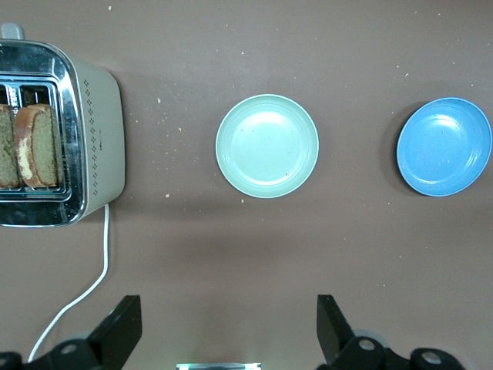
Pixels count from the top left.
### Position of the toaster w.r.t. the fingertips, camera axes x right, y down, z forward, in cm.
(-25.8, -20.9, 21.3)

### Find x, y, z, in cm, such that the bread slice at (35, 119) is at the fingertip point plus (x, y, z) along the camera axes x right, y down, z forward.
(-24.8, -14.5, 19.3)

